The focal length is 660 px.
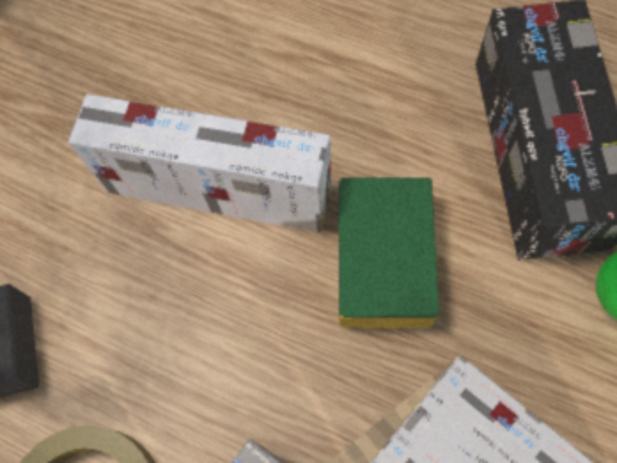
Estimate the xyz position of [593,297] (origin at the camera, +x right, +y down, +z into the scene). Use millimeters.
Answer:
(214, 50, 500)

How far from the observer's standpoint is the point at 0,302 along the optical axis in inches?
18.82

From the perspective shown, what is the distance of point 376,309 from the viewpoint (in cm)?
46.5

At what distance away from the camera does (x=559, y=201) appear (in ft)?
1.489

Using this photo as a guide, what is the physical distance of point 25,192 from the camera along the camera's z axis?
55.5 cm

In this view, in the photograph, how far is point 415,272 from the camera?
1.553 feet

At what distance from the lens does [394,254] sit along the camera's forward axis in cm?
47.9

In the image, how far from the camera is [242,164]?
458 millimetres

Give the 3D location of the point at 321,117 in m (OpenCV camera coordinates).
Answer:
(0.011, -0.096, 0.568)

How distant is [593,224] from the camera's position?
17.84 inches

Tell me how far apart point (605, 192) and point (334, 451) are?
0.853 ft

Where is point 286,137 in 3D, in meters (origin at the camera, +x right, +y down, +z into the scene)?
(-0.016, -0.065, 0.464)

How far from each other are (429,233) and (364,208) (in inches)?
2.02

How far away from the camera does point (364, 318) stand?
471mm
